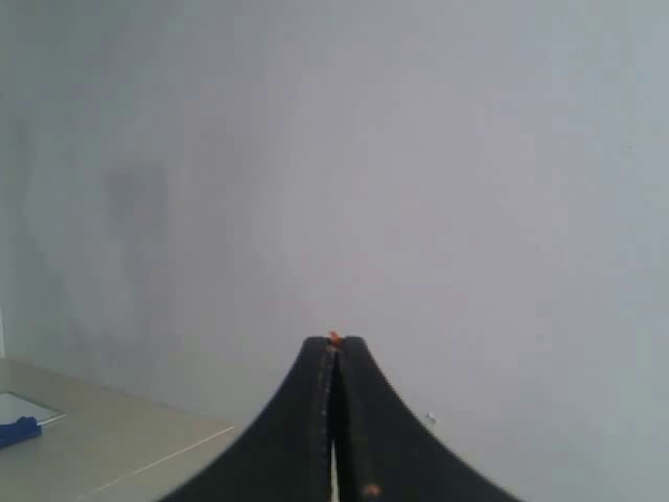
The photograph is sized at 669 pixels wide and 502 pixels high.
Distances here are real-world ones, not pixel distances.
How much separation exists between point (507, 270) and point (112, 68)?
2.609 ft

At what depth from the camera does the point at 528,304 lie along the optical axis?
2.175 ft

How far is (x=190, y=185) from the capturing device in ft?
3.009

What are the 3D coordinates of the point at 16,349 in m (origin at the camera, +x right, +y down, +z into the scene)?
(-0.761, 0.285, 1.248)

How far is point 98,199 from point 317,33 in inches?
22.58

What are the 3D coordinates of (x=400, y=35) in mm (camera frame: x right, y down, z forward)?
(91, -265, 700)

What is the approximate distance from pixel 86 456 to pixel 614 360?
0.766 m

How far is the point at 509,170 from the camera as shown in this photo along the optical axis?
0.652 meters

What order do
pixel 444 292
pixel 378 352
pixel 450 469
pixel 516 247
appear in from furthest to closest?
1. pixel 378 352
2. pixel 444 292
3. pixel 516 247
4. pixel 450 469

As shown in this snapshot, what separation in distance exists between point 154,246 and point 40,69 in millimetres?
463

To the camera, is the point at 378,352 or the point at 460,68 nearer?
the point at 460,68

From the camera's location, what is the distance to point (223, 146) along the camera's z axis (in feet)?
2.861

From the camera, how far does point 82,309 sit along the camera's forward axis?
3.636 feet

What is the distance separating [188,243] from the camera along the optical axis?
3.072ft

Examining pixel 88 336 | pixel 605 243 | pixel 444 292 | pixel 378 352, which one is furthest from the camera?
pixel 88 336

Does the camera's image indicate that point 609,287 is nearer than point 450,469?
No

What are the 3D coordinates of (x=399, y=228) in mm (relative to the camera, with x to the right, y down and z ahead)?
(95, -4, 733)

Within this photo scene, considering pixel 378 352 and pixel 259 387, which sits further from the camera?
pixel 259 387

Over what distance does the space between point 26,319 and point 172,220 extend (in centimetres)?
54.5

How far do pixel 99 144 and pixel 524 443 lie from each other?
905 millimetres

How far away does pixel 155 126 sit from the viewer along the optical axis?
0.942 metres

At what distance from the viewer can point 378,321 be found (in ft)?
2.519

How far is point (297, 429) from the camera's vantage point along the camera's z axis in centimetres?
7.8
